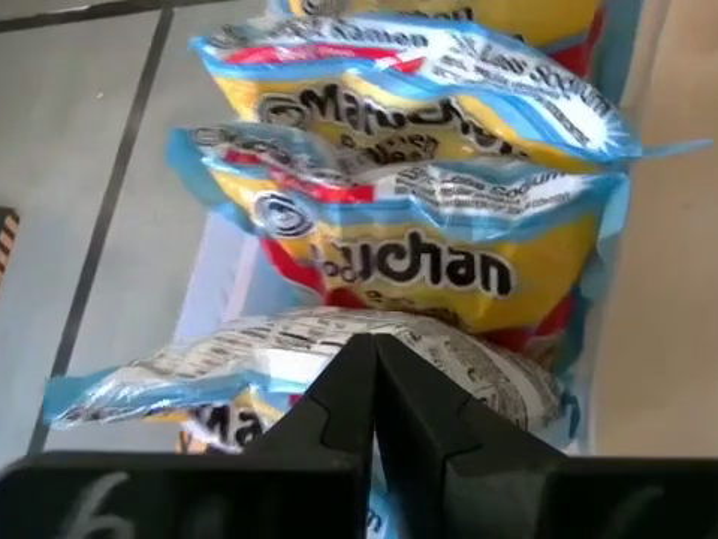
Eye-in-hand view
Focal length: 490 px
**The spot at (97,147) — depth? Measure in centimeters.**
170.3 centimeters.

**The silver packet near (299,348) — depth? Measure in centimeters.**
11.7 centimeters.

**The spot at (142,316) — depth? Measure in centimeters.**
143.1 centimeters.

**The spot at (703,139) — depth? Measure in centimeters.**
19.5 centimeters.

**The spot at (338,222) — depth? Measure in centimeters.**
12.6 centimeters.

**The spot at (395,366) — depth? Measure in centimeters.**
8.7 centimeters.

